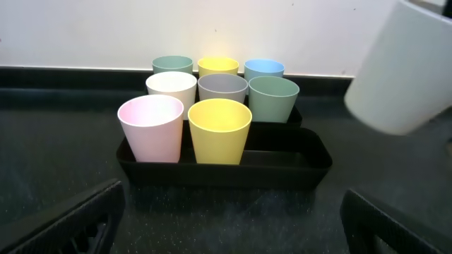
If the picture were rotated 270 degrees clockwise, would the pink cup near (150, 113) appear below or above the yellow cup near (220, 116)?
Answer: Below.
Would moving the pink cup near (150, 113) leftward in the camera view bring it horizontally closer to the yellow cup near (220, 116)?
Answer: No.
